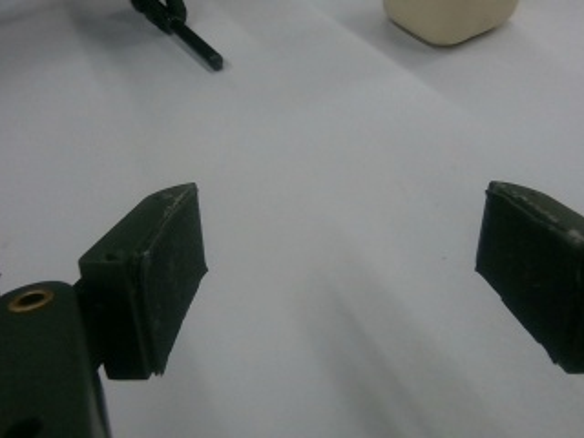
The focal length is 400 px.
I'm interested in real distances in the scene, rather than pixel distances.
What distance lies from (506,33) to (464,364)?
0.836ft

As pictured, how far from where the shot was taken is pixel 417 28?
0.285 metres

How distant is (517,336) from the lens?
15.6 centimetres

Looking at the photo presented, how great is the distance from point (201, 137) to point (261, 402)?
16.8 cm

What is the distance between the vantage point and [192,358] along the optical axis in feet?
0.562

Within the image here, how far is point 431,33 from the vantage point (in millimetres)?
276

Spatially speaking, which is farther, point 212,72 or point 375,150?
point 212,72

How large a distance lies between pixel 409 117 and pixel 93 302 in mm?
217

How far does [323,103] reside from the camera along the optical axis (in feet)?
0.867

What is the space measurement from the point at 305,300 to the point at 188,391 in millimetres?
61

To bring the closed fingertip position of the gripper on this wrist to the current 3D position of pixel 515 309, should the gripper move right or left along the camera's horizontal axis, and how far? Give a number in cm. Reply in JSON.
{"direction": "right", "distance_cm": 3.7}

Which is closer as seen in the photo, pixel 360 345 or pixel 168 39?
pixel 360 345

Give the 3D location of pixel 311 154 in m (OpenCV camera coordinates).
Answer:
(0.012, -0.039, 0.237)

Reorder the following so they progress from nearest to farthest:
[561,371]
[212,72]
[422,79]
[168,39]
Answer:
[561,371] → [422,79] → [212,72] → [168,39]

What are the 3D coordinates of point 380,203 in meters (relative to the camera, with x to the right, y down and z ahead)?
(0.047, -0.008, 0.207)

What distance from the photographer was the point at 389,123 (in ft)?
0.799

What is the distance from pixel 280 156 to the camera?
240 millimetres

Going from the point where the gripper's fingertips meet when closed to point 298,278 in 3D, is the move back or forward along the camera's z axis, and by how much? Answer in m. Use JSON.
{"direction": "forward", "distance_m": 0.076}

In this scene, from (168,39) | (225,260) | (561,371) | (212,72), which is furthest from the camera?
(168,39)

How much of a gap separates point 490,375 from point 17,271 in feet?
0.756

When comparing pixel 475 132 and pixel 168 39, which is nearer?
pixel 475 132

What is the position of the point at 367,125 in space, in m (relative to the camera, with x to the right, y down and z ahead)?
(0.048, -0.059, 0.245)

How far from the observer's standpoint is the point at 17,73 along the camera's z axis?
340mm

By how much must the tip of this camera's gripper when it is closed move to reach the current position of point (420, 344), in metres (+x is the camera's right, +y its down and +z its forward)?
(0.038, 0.045, 0.048)

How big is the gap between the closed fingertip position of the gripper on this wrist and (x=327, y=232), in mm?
89

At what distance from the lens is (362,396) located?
151mm

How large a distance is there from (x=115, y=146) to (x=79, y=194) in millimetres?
41
